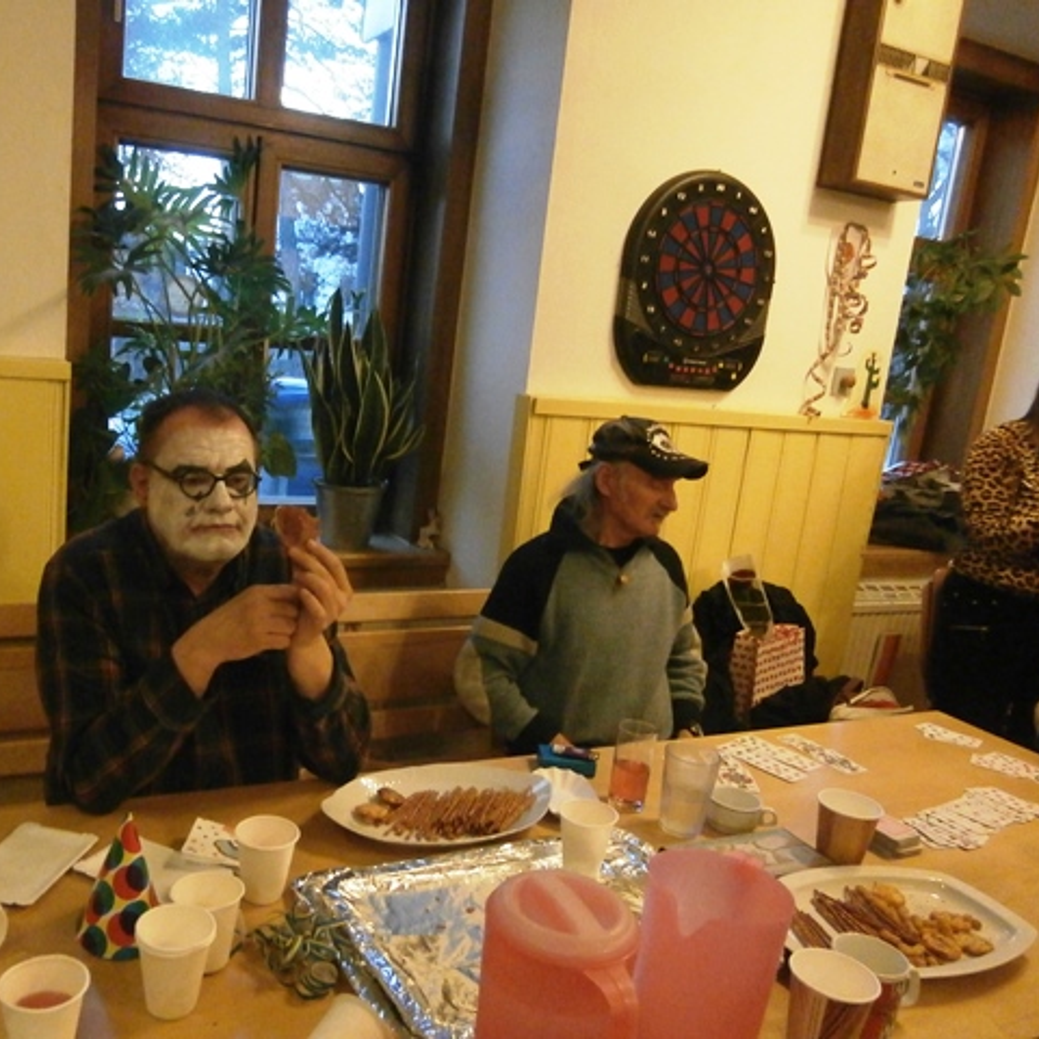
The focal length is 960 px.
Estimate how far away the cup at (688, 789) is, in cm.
134.6
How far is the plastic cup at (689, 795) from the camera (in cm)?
134.6
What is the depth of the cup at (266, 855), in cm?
109.7
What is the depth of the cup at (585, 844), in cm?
121.7
